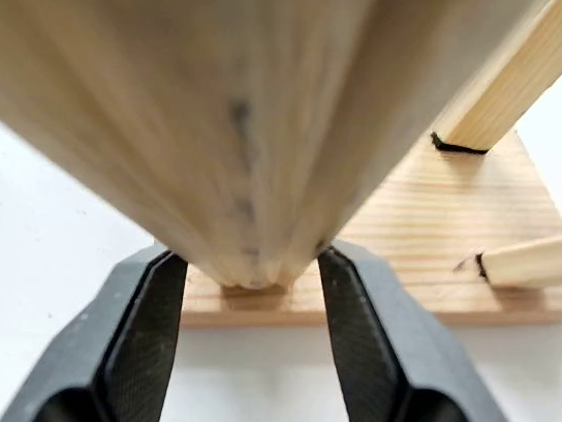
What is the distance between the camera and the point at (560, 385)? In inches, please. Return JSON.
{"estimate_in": 5.7}
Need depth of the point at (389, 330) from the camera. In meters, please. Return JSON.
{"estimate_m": 0.058}
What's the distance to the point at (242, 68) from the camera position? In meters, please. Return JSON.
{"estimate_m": 0.037}
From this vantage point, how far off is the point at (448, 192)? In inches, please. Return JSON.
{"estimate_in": 7.1}
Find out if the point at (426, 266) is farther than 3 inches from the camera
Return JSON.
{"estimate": true}
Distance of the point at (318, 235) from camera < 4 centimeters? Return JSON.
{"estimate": false}
